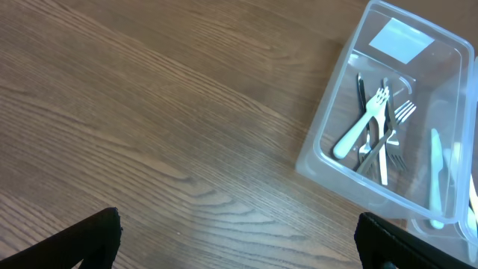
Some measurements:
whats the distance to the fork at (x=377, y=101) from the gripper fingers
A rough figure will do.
Distance is 0.42 meters.

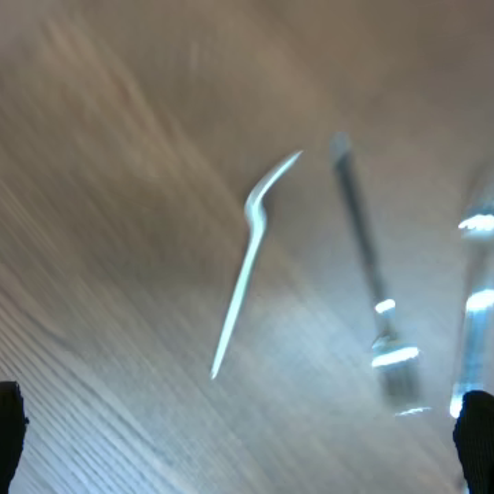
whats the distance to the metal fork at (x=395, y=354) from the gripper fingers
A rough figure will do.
Distance is 0.25 meters.

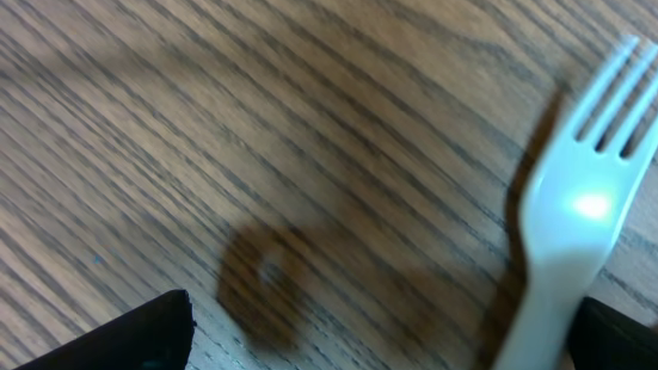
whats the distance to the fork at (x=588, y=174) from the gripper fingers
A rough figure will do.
Distance is 0.06 meters.

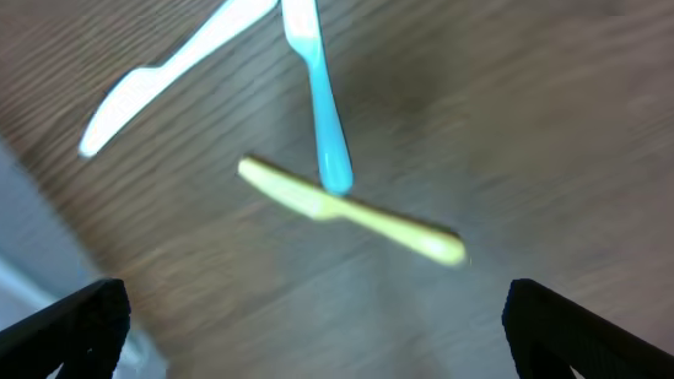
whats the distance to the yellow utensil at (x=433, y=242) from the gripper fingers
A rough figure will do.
Distance is 0.22 meters.

